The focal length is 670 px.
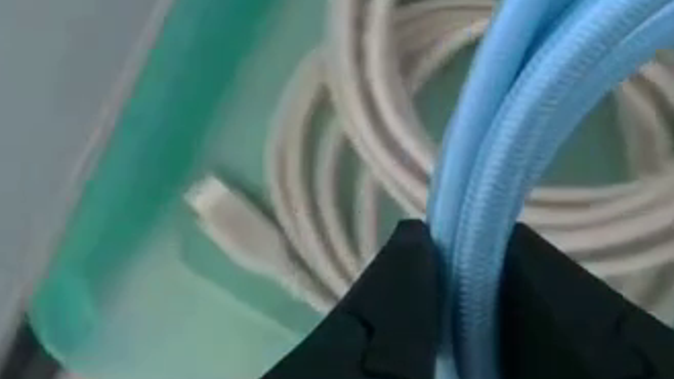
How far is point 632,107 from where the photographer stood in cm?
20.0

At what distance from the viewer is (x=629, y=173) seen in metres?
0.214

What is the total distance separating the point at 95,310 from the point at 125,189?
39 mm

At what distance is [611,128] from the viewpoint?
0.213 m

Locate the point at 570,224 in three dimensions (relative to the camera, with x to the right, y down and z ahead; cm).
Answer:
(6.5, 1.0, 18.0)

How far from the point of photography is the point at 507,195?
8.6 centimetres

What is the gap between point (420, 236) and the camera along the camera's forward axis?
3.90 inches

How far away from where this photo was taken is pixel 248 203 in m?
0.242

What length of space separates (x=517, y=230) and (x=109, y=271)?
16.7 cm

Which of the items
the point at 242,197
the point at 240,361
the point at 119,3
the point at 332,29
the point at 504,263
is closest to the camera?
the point at 504,263

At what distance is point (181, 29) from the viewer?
0.719 feet

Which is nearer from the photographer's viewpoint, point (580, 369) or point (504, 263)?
point (580, 369)

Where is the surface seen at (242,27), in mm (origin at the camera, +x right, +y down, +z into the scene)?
(-33, -57, 234)

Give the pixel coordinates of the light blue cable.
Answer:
(468, 291)

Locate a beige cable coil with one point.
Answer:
(412,144)

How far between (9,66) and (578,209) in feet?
4.185

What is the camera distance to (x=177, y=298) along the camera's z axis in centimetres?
26.6

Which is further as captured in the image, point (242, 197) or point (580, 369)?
point (242, 197)
